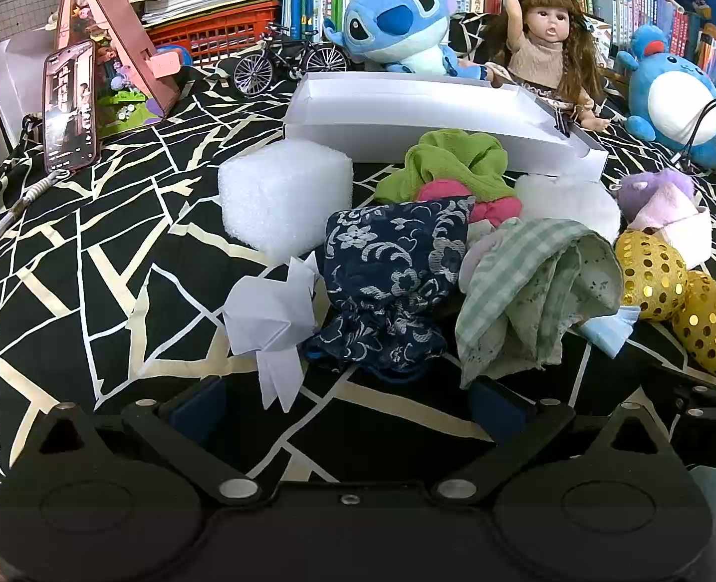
[request] what depth is pixel (150, 422) at
In cm, please.
[reply] 7.5 centimeters
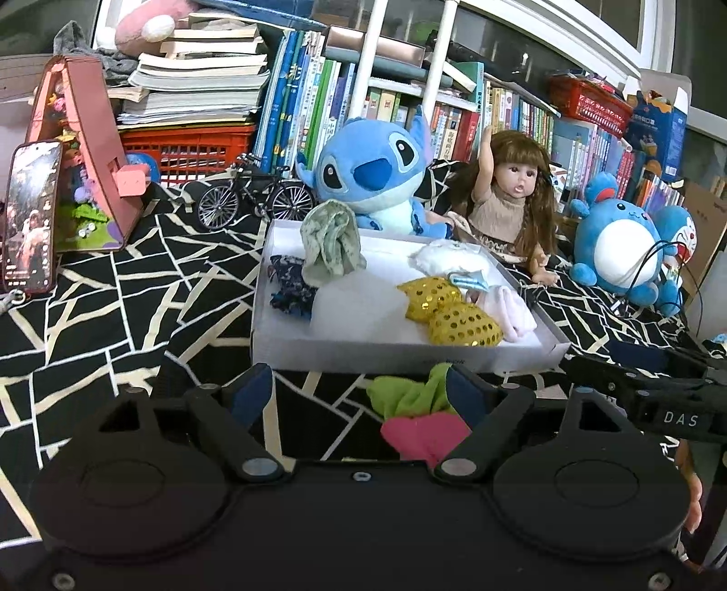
[request] what depth is pixel (520, 328) at
In cm, please.
[reply] 32.7 centimeters
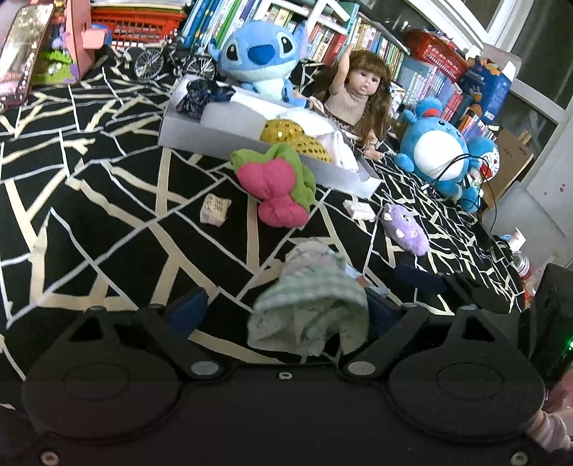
[request] what depth is pixel (205, 255) at
In cm, please.
[reply] 19.0 centimeters
